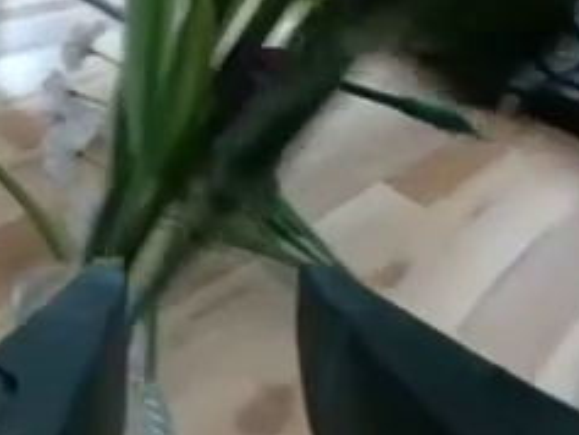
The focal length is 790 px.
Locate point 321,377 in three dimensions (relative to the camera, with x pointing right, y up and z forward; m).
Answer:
(0.003, -0.019, 0.098)

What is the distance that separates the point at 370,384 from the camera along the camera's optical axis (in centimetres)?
8.3

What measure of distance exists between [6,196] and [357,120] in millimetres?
266

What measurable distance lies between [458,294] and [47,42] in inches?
12.28

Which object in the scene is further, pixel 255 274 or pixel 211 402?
pixel 255 274

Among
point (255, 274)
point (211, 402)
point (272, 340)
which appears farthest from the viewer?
point (255, 274)

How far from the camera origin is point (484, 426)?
6.7 cm

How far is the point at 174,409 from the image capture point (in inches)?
12.43

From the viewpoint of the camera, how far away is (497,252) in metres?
0.479

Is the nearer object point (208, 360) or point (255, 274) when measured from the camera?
point (208, 360)

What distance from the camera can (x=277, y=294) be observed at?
0.391 m

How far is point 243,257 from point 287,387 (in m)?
0.082

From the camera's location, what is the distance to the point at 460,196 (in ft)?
1.697

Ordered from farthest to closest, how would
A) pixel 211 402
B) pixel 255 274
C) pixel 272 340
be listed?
pixel 255 274 → pixel 272 340 → pixel 211 402

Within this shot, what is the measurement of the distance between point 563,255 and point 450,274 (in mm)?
89

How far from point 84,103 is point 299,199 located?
0.144 metres

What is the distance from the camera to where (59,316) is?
85 millimetres

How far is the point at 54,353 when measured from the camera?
75 millimetres

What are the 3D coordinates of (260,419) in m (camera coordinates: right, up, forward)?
(-0.013, -0.081, 0.327)

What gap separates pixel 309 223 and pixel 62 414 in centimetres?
38.2

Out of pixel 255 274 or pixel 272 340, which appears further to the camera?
pixel 255 274

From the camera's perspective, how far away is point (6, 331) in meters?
0.318

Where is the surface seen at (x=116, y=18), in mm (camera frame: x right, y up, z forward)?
(-133, 152, 586)
